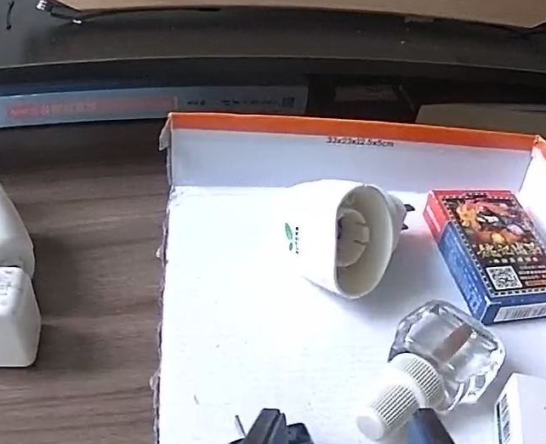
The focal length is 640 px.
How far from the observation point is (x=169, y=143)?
357 millimetres

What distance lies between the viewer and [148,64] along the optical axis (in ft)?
1.156

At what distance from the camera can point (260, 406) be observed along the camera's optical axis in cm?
26.5

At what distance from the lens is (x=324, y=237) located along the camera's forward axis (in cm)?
28.1

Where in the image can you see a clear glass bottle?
(445, 362)

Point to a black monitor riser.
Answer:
(266, 73)

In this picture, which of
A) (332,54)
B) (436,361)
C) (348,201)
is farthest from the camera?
(332,54)

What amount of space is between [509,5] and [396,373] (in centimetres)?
30.3

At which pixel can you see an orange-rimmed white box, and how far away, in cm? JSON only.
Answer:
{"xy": [269, 339], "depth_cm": 29.3}

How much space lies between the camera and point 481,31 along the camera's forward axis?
1.403ft

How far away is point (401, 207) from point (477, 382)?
103 millimetres

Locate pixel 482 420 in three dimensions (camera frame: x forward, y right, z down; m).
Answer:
(0.261, 0.093, 0.088)

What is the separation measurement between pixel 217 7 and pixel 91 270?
18.4 cm

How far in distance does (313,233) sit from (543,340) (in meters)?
0.134

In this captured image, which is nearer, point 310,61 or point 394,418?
point 394,418

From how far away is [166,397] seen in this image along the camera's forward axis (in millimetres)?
265

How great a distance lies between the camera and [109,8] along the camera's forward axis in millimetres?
375

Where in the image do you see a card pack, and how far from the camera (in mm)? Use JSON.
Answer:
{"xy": [500, 252], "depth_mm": 325}

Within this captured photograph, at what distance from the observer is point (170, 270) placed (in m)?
0.324

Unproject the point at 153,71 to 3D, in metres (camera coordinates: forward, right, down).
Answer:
(0.356, -0.070, -0.087)

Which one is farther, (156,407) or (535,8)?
(535,8)
